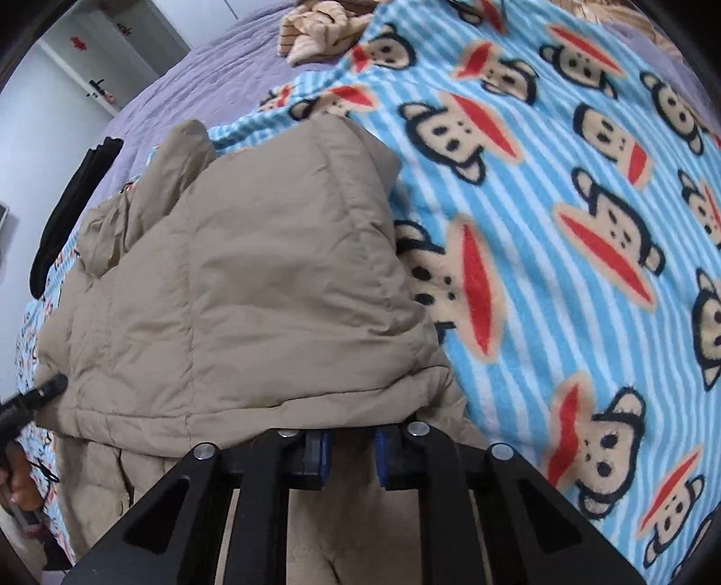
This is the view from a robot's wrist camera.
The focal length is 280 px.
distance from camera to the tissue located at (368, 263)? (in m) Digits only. not in the image
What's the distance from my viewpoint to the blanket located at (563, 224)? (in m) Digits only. 0.111
